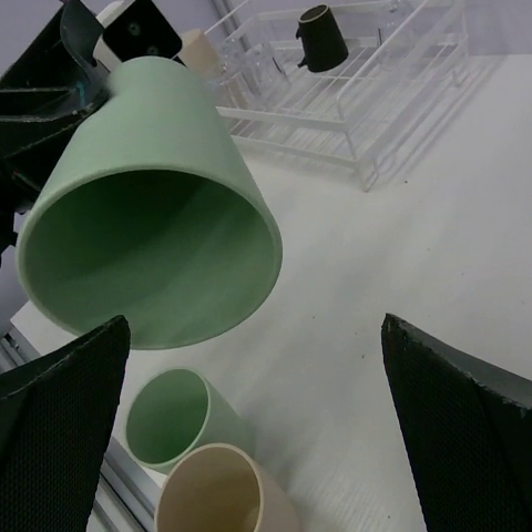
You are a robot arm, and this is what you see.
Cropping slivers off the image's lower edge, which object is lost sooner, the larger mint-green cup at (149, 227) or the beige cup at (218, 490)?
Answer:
The beige cup.
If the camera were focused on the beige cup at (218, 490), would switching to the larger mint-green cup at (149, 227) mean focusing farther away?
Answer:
No.
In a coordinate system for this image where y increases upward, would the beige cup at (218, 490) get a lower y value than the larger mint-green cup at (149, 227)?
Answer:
Yes.
